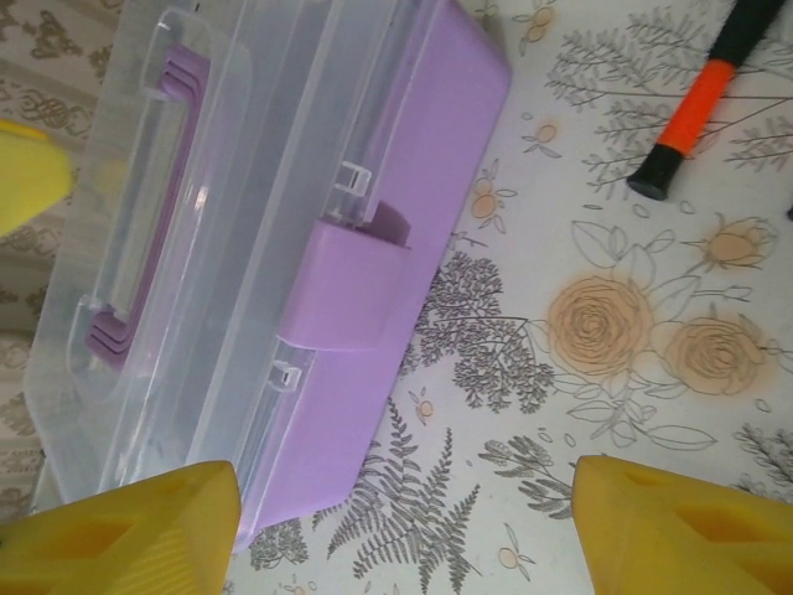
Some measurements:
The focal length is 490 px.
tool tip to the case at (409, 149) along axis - 13.0 centimetres
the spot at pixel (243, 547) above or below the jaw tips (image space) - below
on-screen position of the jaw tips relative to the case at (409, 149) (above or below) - below
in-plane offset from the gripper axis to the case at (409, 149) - right by 0.4 centimetres, up by 4.4 centimetres
